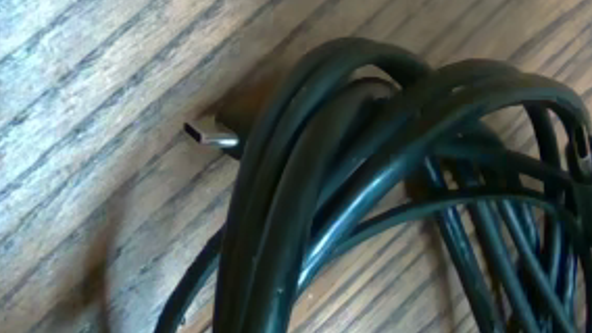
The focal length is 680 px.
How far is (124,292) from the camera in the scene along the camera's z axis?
11.5cm

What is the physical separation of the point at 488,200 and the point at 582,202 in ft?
0.080

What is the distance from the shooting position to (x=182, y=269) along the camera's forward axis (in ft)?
0.395

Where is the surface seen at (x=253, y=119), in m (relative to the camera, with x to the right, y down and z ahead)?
(-0.008, -0.009, 0.126)

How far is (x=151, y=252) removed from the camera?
0.383 feet

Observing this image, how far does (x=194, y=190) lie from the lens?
121 millimetres

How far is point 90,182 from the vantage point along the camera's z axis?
110mm

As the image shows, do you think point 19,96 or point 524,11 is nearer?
point 19,96

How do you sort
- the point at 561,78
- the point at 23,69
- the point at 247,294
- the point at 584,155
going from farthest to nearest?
1. the point at 561,78
2. the point at 584,155
3. the point at 23,69
4. the point at 247,294

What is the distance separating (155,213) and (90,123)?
0.019 meters

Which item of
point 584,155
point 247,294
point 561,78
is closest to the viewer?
point 247,294

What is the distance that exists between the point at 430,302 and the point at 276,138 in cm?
7.9

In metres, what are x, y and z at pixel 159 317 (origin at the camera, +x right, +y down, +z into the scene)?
(-0.024, 0.026, 0.117)

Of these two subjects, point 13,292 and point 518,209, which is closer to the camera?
point 13,292

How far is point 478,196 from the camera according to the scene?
0.147 m

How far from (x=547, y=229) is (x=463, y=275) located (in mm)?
26

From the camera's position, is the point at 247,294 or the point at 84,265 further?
the point at 84,265

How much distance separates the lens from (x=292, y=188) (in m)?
0.088

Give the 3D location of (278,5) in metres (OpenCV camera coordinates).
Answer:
(-0.004, -0.030, 0.128)

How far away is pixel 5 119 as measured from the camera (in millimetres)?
101

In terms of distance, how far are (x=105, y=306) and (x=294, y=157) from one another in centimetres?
4.6

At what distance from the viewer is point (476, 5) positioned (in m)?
0.158

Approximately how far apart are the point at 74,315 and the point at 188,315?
2.1cm
